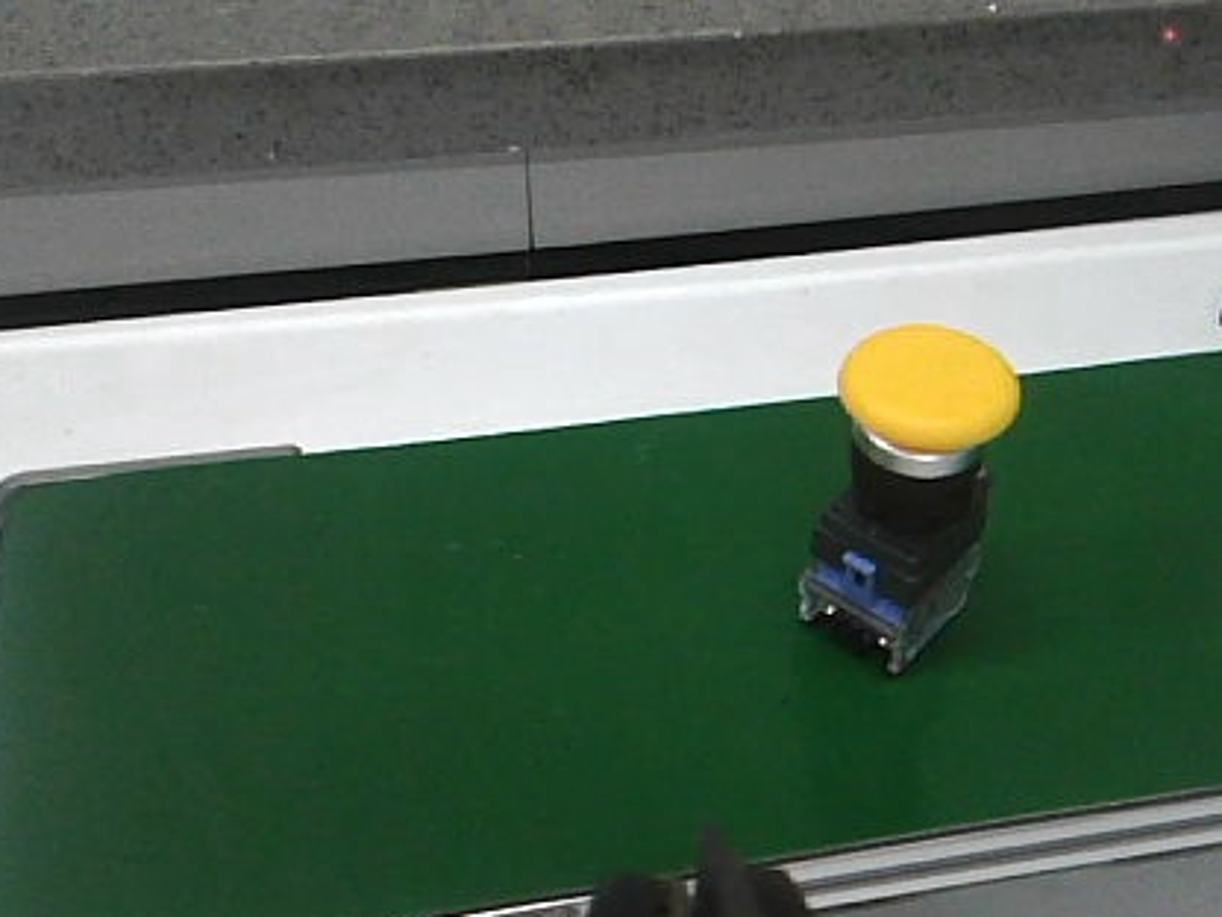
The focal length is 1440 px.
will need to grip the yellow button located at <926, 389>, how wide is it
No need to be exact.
36 mm

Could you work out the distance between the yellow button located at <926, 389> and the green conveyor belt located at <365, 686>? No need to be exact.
146 mm

